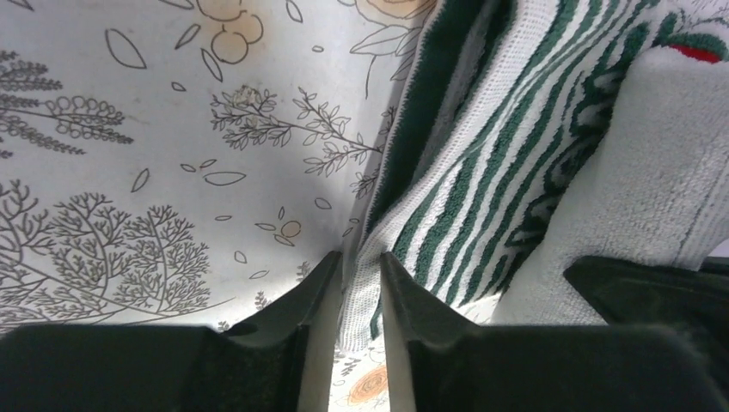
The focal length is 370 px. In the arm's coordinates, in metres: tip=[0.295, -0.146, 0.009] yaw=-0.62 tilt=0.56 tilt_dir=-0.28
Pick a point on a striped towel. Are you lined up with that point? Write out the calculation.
Striped towel: pixel (494, 139)
Spot straight below the gripper: (359, 258)
Gap right in the picture ~ 0.055 m
Gap up in the picture ~ 0.042 m
Picture right, in the arm's axes = (cos(yaw), sin(yaw)) = (cos(-0.62), sin(-0.62)) = (0.814, -0.581)
Picture up, in the arm's axes = (-sin(yaw), cos(yaw)) = (0.581, 0.814)
Move = gap right * picture right + gap up * picture up = 0.055 * (0.814, -0.581) + 0.042 * (0.581, 0.814) = (0.069, 0.002) m
Target = tip + move = (0.295, -0.146) + (0.069, 0.002) = (0.364, -0.144) m
Distance to move = sqrt(0.069**2 + 0.002**2) = 0.069 m
Lined up (within 0.02 m)? 0.069 >= 0.02, so no
